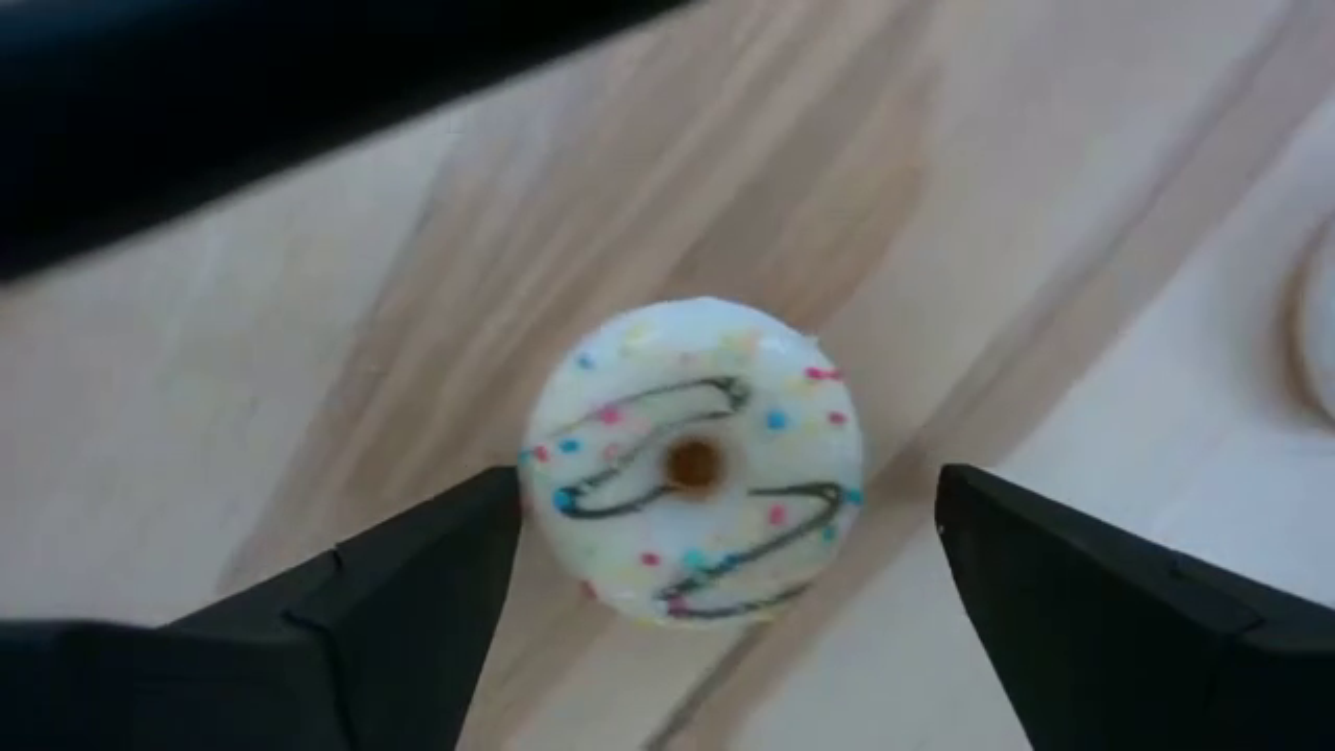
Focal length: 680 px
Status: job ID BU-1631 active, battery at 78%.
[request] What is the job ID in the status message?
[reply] The job ID is BU-1631.
[request] Width across the small sprinkled donut at (693,459), please. (in centimetres)
[reply] 5.0cm
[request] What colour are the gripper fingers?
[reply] The gripper fingers are black.
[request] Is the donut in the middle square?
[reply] No, the donut is round.
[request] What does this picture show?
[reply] A small round donut with pale icing, colourful sprinkles and dark drizzled lines lies on a wood-grain surface between two dark gripper fingers.
